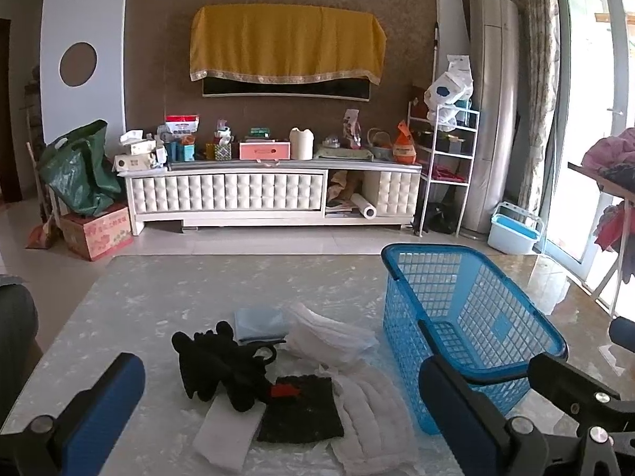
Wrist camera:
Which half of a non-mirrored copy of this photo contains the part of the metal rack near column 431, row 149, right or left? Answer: right
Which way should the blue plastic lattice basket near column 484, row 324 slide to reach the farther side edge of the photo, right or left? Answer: left
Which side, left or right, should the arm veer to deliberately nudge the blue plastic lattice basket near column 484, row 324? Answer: right
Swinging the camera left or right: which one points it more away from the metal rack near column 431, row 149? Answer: left
